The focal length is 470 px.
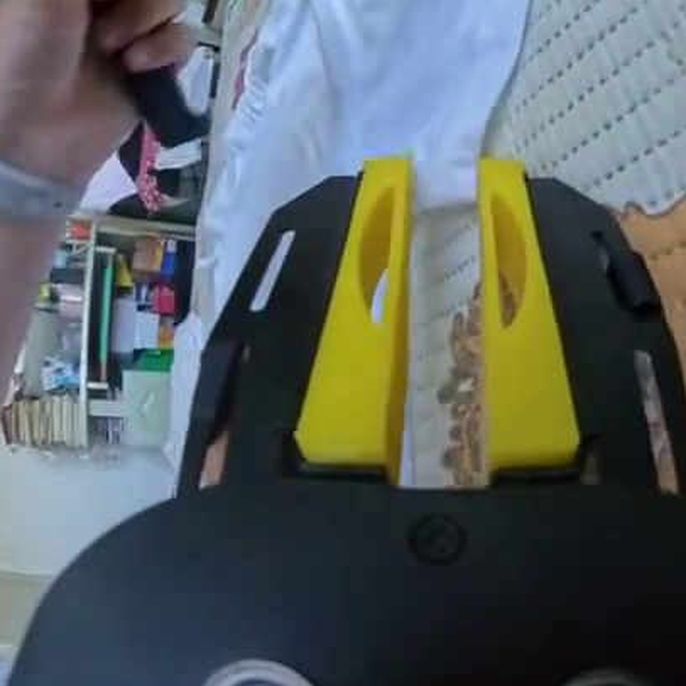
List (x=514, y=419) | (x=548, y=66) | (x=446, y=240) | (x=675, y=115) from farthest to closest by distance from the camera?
(x=446, y=240) → (x=548, y=66) → (x=675, y=115) → (x=514, y=419)

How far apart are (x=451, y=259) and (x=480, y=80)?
0.238 ft

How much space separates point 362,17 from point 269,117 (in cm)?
23.1

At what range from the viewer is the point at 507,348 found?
0.07m

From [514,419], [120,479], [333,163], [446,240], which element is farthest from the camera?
[120,479]

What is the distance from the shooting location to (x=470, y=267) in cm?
16.9

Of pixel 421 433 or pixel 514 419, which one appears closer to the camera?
pixel 514 419

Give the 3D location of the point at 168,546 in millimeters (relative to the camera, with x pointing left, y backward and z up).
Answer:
(22, -59, -27)

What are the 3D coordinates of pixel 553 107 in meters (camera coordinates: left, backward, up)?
(-0.065, -0.124, 0.071)

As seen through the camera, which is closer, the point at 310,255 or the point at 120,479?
the point at 310,255

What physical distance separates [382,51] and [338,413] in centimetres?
23.1

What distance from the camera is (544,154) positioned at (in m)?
0.13

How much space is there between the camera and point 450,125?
0.17 m

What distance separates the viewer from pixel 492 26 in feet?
0.48

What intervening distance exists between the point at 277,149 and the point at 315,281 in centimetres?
38.8

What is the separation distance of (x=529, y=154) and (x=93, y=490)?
10.177 ft

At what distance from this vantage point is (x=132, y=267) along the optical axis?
2.61 metres

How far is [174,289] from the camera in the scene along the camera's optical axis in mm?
2865

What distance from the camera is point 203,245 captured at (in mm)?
954

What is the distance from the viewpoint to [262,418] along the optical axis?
0.07 meters

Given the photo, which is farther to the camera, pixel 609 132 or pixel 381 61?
pixel 381 61

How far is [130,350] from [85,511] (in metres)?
0.99

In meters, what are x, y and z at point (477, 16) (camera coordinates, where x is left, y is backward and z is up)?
(-0.052, -0.153, 0.130)
